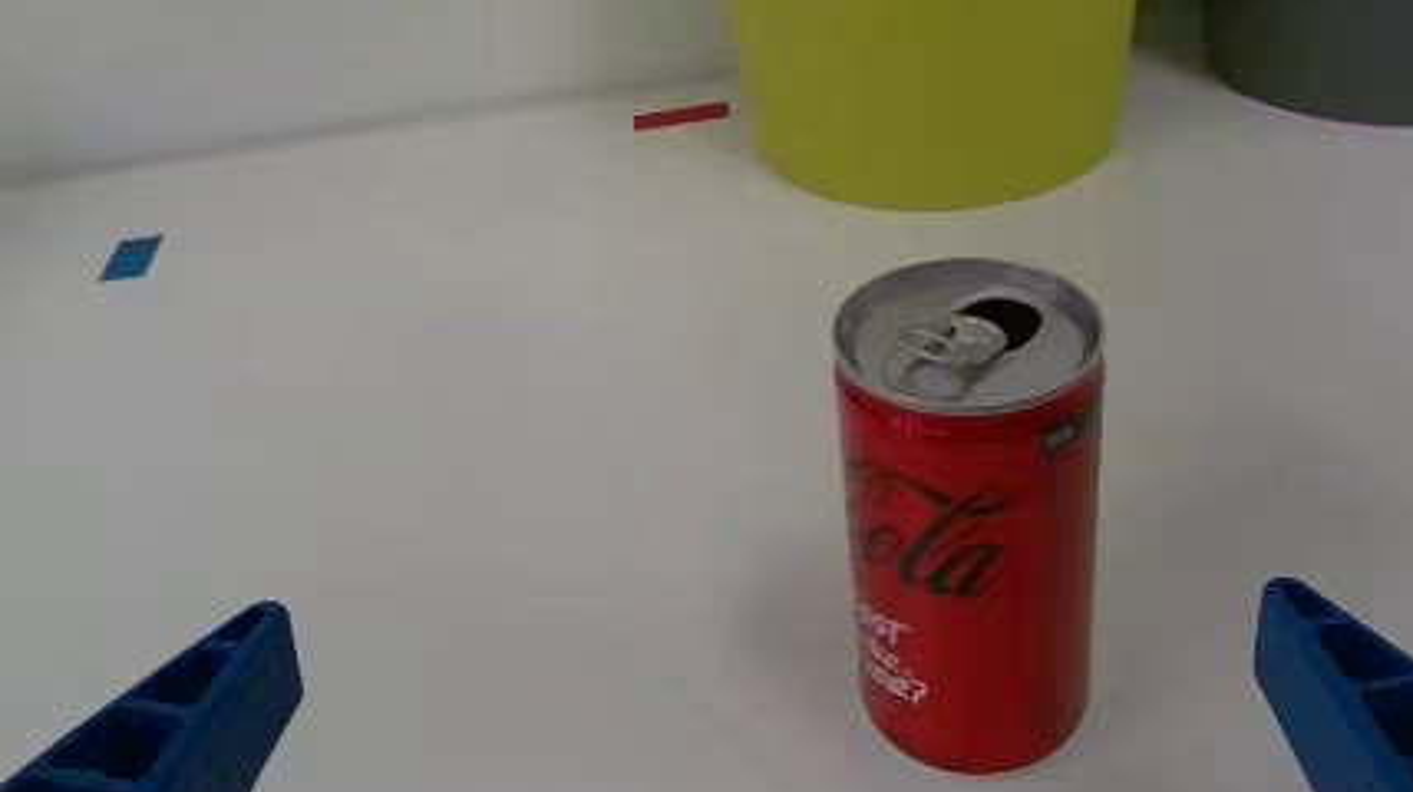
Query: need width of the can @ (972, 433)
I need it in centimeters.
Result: 4.8 centimeters
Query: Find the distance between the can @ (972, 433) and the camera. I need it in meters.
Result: 0.234 meters
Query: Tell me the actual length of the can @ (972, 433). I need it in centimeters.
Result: 11.1 centimeters
